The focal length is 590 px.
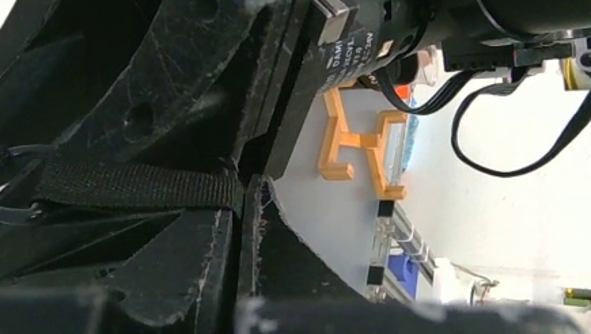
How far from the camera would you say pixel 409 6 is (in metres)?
0.188

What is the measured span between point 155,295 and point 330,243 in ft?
2.552

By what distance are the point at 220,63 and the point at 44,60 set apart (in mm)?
62

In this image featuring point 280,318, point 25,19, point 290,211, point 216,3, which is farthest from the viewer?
point 290,211

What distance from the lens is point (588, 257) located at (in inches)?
92.79

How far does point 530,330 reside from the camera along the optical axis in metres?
0.034

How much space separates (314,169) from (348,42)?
0.633 m

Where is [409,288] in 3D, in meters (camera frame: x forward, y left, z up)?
(1.113, -0.207, -0.221)

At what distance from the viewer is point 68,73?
16.2cm

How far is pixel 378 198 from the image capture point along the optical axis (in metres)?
1.012

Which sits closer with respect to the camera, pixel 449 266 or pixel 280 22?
pixel 280 22

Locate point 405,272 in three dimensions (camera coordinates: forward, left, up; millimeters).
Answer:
(1099, -198, -189)

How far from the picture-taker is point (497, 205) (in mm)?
2505

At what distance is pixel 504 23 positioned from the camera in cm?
17.7

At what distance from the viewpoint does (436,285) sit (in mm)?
1259

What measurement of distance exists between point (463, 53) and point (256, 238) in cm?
16.6

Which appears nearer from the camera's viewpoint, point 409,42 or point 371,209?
point 409,42

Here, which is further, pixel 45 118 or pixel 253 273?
pixel 45 118

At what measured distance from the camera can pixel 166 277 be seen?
3.26 inches

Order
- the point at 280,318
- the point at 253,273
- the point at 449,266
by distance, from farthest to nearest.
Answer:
the point at 449,266
the point at 253,273
the point at 280,318

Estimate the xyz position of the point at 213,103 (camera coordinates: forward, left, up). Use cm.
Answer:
(14.4, 2.0, 1.6)
